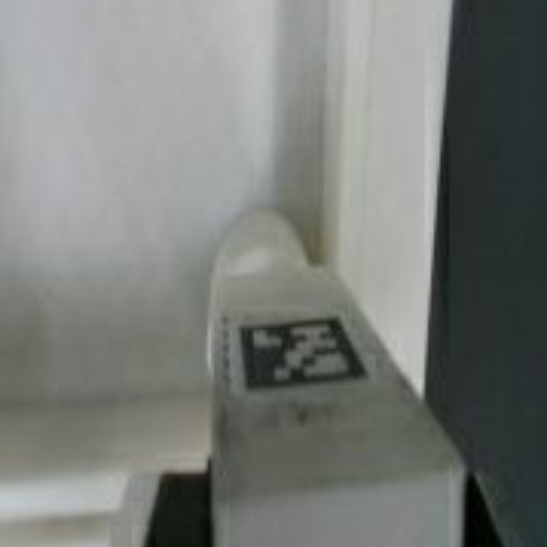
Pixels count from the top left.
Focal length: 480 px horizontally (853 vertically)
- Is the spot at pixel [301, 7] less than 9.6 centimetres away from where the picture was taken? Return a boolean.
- false
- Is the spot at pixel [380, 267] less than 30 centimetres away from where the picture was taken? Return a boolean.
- true
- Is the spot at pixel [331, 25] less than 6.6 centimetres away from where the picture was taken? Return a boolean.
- false
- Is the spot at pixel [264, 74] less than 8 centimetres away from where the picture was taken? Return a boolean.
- false
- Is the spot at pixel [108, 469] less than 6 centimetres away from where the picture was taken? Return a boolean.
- false
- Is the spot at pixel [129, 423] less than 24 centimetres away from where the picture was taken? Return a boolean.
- true
